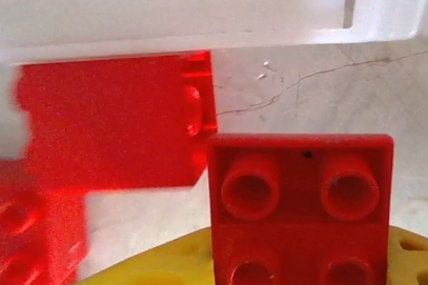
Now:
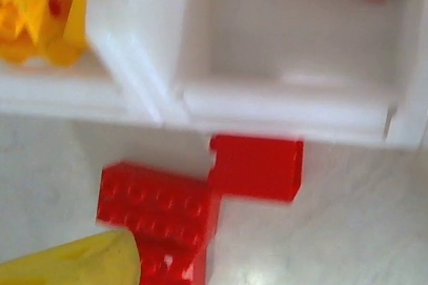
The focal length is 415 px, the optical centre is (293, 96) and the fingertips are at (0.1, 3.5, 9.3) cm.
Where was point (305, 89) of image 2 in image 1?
out of view
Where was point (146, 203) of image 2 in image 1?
out of view
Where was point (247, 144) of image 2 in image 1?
[89, 80]
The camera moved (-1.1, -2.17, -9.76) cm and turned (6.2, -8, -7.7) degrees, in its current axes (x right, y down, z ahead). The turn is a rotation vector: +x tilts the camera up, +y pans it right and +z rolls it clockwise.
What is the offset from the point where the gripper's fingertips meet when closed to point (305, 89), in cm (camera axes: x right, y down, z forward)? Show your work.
Match in image 1: out of view, so can't triangulate
Estimated depth: about 18.2 cm
Right of the camera = (x - centre x) * depth / focal length = (305 - 293) * 18.2 / 415 = 0.5 cm
Down from the camera = (y - centre y) * depth / focal length = (89 - 96) * 18.2 / 415 = -0.3 cm
From the fingertips = (right, down, depth) - fingertips = (0.5, -0.3, 18.2) - (0.1, 3.5, 9.3) = (0.4, -3.8, 8.9) cm
Between the fingers? no
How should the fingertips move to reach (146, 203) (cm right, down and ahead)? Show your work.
Match in image 1: out of view, so can't triangulate
Estimated depth: about 21.7 cm
Right of the camera = (x - centre x) * depth / focal length = (146 - 293) * 21.7 / 415 = -7.7 cm
Down from the camera = (y - centre y) * depth / focal length = (203 - 96) * 21.7 / 415 = 5.6 cm
From the fingertips = (right, down, depth) - fingertips = (-7.7, 5.6, 21.7) - (0.1, 3.5, 9.3) = (-7.8, 2.1, 12.4) cm
Between the fingers? no
